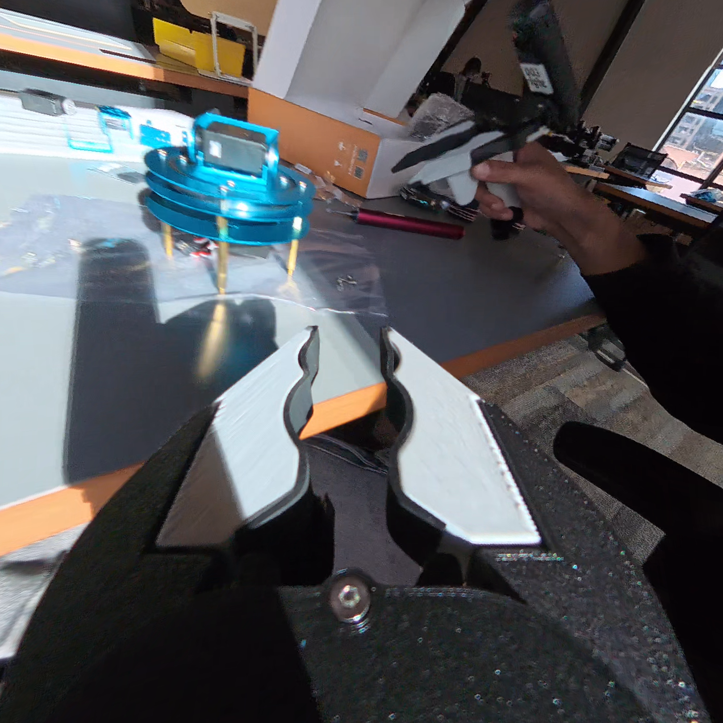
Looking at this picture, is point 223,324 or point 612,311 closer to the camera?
point 223,324

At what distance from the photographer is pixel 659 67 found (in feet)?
15.369

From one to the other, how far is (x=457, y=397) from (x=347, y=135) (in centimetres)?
56.7

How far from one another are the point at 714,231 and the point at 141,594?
237.7 cm

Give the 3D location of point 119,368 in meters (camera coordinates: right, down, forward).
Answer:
(-0.133, 0.004, 0.195)

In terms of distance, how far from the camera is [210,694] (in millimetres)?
42

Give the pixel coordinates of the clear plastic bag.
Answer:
(325, 289)

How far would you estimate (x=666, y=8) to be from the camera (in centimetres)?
450.5

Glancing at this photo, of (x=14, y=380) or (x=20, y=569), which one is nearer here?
(x=14, y=380)

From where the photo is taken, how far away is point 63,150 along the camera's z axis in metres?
0.403

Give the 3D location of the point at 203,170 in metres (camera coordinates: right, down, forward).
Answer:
(-0.108, -0.130, 0.245)

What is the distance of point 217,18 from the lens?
45.04 inches

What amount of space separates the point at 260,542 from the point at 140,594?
0.019 metres

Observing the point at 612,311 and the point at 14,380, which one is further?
the point at 612,311

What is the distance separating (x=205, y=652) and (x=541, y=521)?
57mm

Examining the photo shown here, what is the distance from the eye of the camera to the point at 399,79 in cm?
77.6

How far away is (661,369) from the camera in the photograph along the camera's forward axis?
400 mm

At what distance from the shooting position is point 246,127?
0.265 metres
